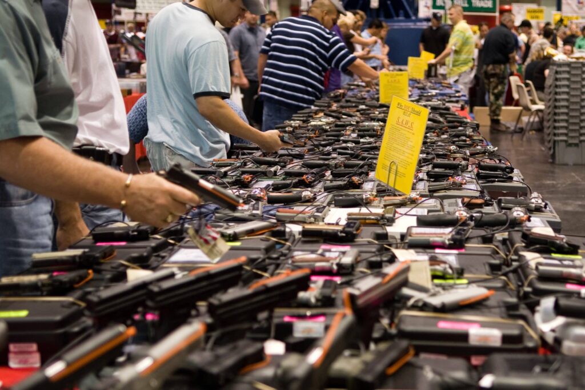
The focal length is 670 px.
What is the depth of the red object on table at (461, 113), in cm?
590.8
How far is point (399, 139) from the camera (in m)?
2.557
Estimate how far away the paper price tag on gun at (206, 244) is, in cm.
172.2
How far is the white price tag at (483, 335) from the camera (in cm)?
132.0
